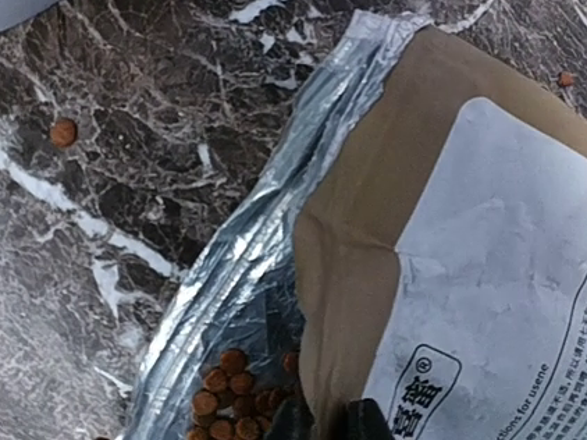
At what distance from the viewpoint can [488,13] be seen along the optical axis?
198mm

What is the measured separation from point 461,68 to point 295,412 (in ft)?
0.32

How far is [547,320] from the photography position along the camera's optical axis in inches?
4.71

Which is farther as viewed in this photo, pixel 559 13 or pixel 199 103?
pixel 559 13

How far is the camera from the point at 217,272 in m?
0.16

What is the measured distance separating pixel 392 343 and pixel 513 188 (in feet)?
0.18

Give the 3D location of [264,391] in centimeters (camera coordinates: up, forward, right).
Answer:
(-6.1, 16.1, -1.1)

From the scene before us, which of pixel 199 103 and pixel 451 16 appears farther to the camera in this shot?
pixel 451 16

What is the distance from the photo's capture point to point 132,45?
15.5 centimetres

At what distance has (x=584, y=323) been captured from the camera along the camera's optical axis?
0.12 meters

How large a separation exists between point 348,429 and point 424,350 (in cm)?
4.0

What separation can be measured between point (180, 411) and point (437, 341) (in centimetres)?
9.1

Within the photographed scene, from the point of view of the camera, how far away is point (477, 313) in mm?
119

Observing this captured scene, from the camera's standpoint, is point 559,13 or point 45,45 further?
point 559,13

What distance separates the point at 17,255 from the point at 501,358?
0.508 ft

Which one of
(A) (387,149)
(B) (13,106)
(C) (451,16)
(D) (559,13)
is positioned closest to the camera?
(A) (387,149)

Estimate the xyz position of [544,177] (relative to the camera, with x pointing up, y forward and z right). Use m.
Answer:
(0.011, 0.124, 0.072)

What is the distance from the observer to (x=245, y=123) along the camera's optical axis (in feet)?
0.55

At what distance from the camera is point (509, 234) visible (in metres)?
0.12

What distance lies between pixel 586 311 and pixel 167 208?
138 mm

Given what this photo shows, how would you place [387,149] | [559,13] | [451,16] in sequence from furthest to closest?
[559,13] > [451,16] > [387,149]

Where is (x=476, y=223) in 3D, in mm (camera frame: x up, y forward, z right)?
(-1, 122, 49)

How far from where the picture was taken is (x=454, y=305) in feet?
0.39
